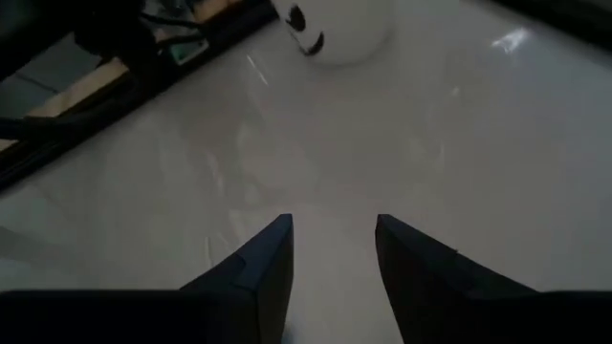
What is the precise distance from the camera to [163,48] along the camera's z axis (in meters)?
0.413

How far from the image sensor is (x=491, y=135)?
0.249 metres

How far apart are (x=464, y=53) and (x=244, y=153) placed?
0.788ft

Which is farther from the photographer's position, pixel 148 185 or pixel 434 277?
pixel 148 185

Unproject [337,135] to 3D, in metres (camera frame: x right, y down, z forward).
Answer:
(0.027, -0.037, 0.299)

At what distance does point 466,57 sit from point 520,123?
0.293ft

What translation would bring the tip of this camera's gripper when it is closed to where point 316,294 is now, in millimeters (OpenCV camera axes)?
(-6, 71, 120)

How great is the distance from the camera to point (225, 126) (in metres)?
0.357

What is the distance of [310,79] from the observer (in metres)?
0.351

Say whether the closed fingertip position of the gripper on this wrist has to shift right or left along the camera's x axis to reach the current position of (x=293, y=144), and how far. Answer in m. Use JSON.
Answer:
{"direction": "left", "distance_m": 0.027}

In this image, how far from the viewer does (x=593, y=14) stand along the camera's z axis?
0.848 feet

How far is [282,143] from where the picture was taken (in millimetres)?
315

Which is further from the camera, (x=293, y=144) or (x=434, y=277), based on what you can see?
(x=293, y=144)

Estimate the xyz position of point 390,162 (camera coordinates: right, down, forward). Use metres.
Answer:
(0.069, -0.009, 0.265)

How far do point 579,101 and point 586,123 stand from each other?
0.071 feet

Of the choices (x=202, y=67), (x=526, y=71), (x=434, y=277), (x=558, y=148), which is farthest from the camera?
(x=202, y=67)

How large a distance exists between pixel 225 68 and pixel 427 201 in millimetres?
317

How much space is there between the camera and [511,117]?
252mm

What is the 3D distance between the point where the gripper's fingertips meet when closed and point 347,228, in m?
0.142

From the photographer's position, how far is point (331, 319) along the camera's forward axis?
0.217 m

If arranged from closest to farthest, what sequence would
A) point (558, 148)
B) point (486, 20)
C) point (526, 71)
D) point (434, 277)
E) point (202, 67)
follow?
point (434, 277), point (558, 148), point (526, 71), point (486, 20), point (202, 67)

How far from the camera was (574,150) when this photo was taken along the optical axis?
8.78 inches

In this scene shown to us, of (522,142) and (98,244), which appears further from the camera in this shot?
(98,244)

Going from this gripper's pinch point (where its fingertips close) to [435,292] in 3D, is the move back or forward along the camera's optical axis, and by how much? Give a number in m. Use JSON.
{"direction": "back", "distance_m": 0.042}

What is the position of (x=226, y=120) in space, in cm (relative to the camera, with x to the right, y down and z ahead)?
(-9.7, -6.1, 36.1)

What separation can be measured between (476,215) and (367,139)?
0.362ft

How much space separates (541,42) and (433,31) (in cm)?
9.8
